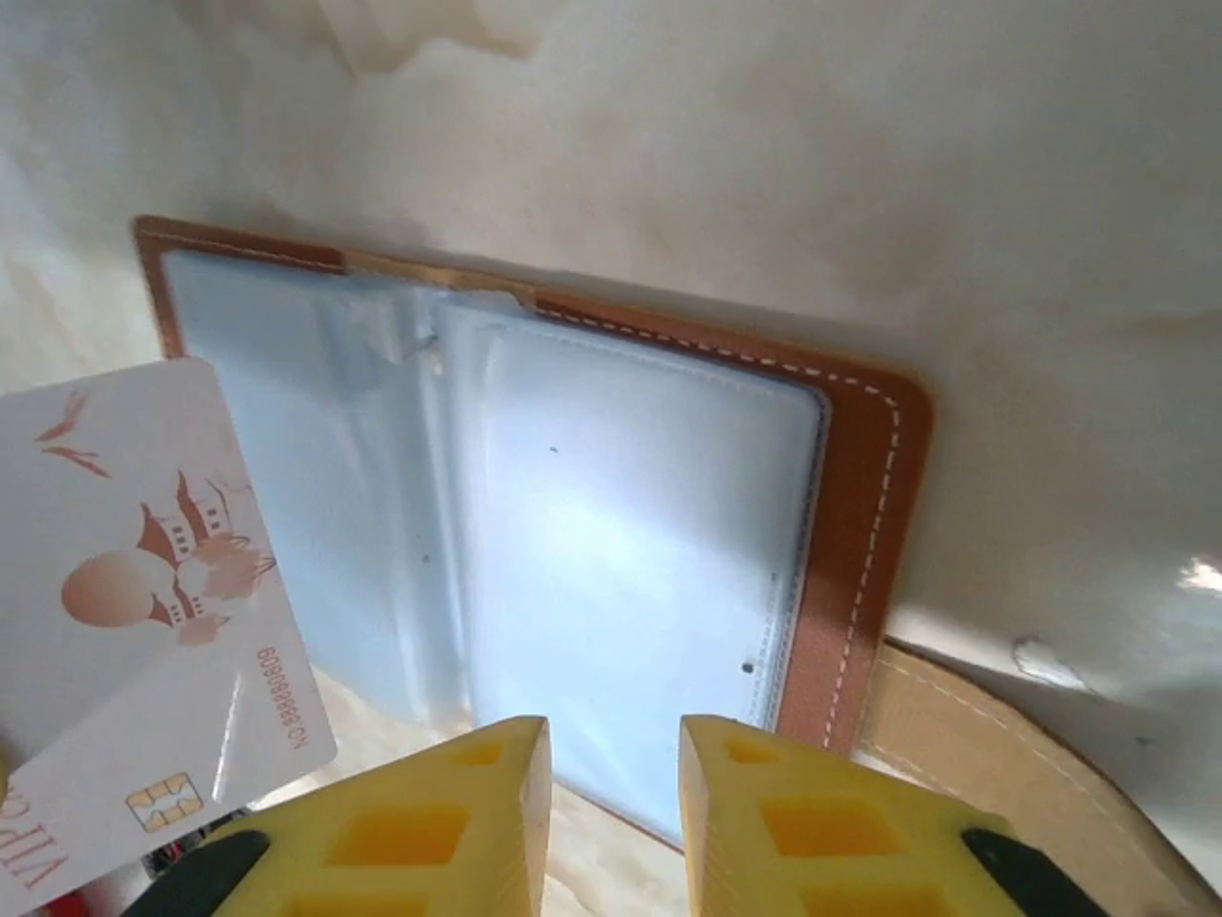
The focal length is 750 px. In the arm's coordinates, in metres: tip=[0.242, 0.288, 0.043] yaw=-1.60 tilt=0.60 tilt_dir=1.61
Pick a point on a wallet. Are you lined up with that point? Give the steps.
Wallet: pixel (613, 520)
Going straight down, the gripper lands at: (713, 634)
Error right in the picture ≈ -0.016 m
Error up in the picture ≈ 0.015 m
Picture right, in the arm's axes = (cos(yaw), sin(yaw)) = (cos(-1.60), sin(-1.60)) = (-0.029, -1.000)
Picture up, in the arm's axes = (-sin(yaw), cos(yaw)) = (1.000, -0.029)
Move = error right · picture right + error up · picture up = -0.016 · (-0.029, -1.000) + 0.015 · (1.000, -0.029) = (0.015, 0.016) m
New position = tip + move = (0.242, 0.288) + (0.015, 0.016) = (0.257, 0.304) m
Length of the move = √(0.015² + 0.016²) = 0.022 m
Lined up (within 0.02 m)? 0.022 ≥ 0.02, so no
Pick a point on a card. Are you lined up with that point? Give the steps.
Card: pixel (163, 705)
Going straight down, the gripper lands at: (713, 634)
Error right in the picture ≈ -0.068 m
Error up in the picture ≈ -0.012 m
Picture right, in the arm's axes = (cos(yaw), sin(yaw)) = (cos(-1.60), sin(-1.60)) = (-0.029, -1.000)
Picture up, in the arm's axes = (-sin(yaw), cos(yaw)) = (1.000, -0.029)
Move = error right · picture right + error up · picture up = -0.068 · (-0.029, -1.000) + (-0.012) · (1.000, -0.029) = (-0.010, 0.068) m
New position = tip + move = (0.242, 0.288) + (-0.010, 0.068) = (0.232, 0.356) m
Length of the move = √((-0.010)² + 0.068²) = 0.069 m
Lined up (within 0.02 m)? 0.069 ≥ 0.02, so no
